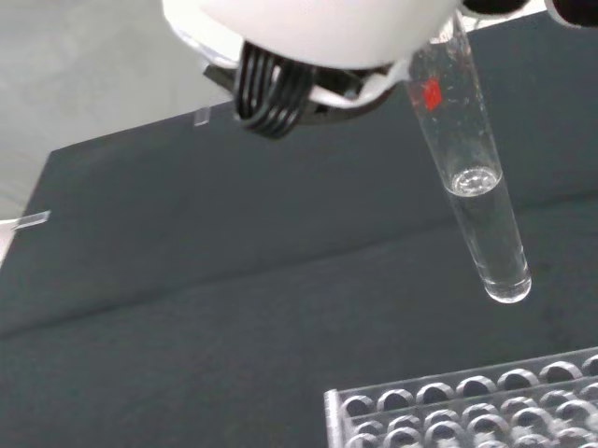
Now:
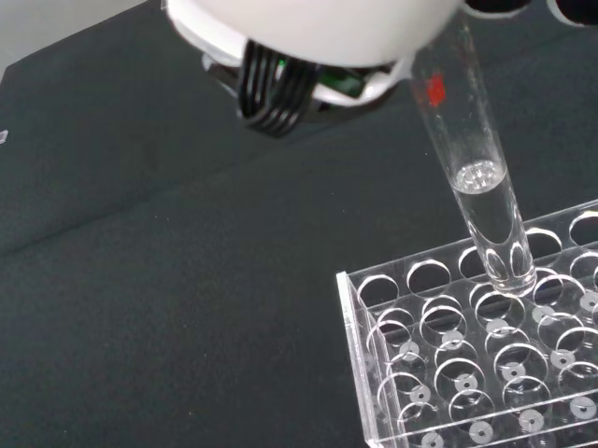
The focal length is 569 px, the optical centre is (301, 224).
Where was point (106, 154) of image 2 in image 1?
[135, 247]
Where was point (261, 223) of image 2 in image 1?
[265, 329]
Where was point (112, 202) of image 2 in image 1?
[138, 292]
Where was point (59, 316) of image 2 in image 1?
[82, 390]
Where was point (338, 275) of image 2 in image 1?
[329, 392]
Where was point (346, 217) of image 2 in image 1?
[336, 334]
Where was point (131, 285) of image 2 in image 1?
[149, 369]
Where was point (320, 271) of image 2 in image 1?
[312, 378]
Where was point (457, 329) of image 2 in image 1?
[417, 443]
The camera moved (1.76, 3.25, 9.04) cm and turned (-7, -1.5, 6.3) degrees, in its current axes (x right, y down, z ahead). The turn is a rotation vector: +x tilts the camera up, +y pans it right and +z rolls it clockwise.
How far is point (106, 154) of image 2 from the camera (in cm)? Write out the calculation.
Same point in image 1: (135, 247)
Lens distortion: small
Corrected for the turn = (135, 247) rotated by (7, 1.5, -6.3) degrees = (151, 195)
Disparity in x = 151 − 106 = 45 px
Pixels from centre = 151 − 301 = -150 px
Depth = (focal length × move right − pixels from centre × move ahead) / disparity = (569 × 1.76 − (-150) × 9.04) / 45 = (1001.44 − (-1356)) / 45 = 2357.44 / 45 = 52.4 cm
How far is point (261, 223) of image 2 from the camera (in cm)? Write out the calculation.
Same point in image 1: (265, 329)
Lens distortion: small
Corrected for the turn = (265, 329) rotated by (7, 1.5, -6.3) degrees = (288, 261)
Disparity in y = 261 − 223 = 38 px
Pixels from centre = 261 − 224 = 37 px
Depth = (focal length × move down − pixels from centre × move ahead) / disparity = (569 × 3.25 − 37 × 9.04) / 38 = (1849.25 − 334.48) / 38 = 1514.77 / 38 = 39.9 cm
